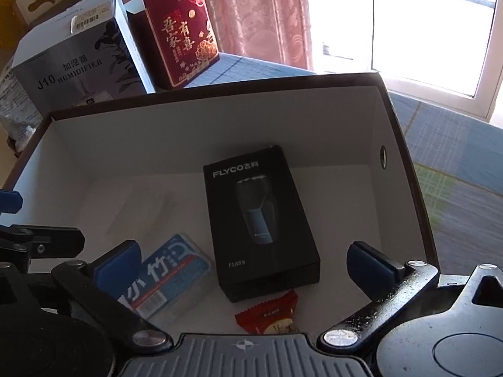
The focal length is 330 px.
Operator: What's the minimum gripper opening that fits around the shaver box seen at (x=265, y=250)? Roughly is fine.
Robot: ~3 inches
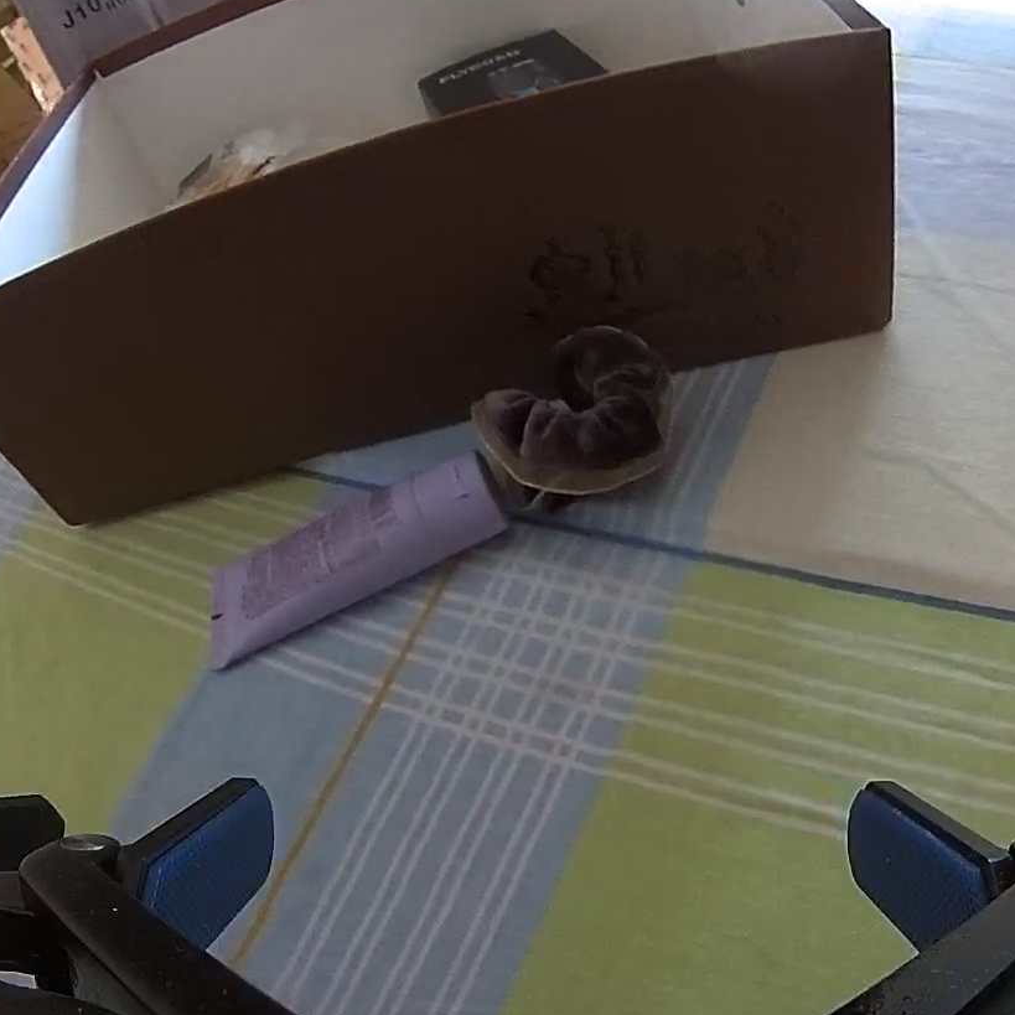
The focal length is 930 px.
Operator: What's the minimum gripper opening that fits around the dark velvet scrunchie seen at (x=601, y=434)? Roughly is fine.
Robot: ~2 inches
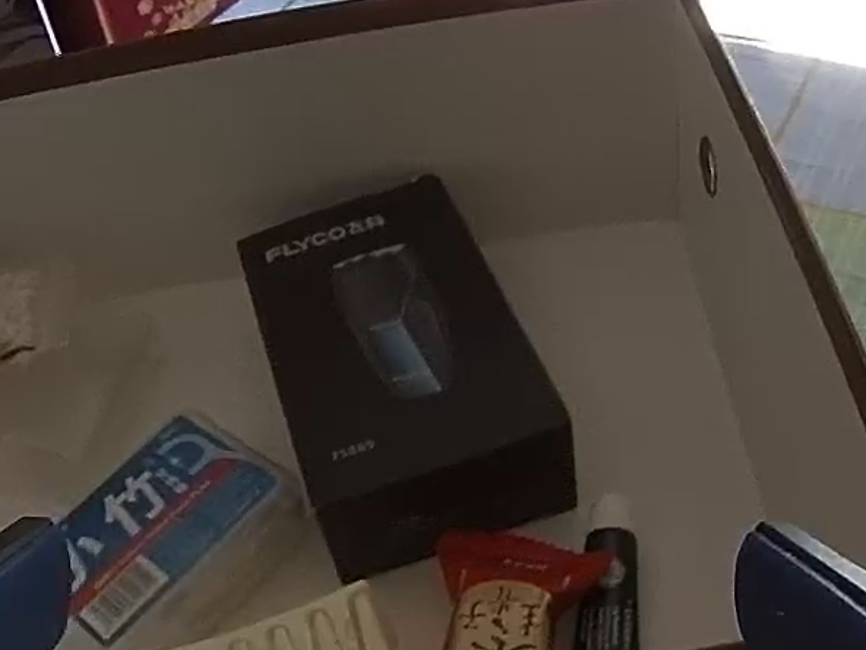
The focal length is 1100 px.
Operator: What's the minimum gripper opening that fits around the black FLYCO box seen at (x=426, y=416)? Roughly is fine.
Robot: ~3 inches
